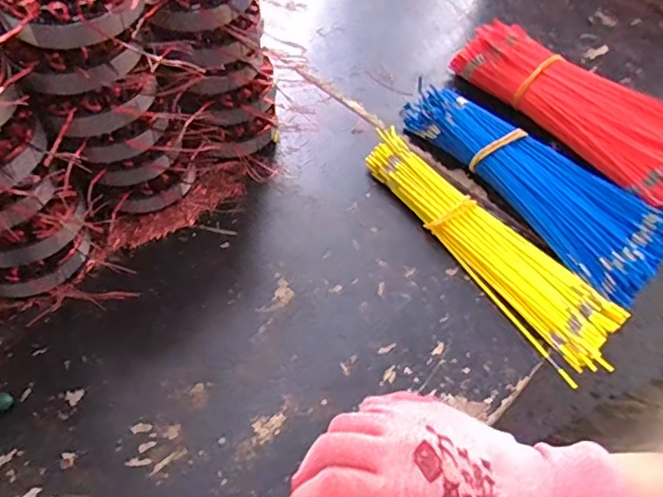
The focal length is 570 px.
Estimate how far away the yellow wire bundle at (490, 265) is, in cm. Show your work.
Endpoints: (377, 131), (613, 368)
Actual span ~ 27.1 cm
Apparent span = sqrt((613 - 377)**2 + (368 - 131)**2) = 334 px
Distance = focal length * actual span / apparent span = 570 * 27.1 / 334 = 46.2 cm
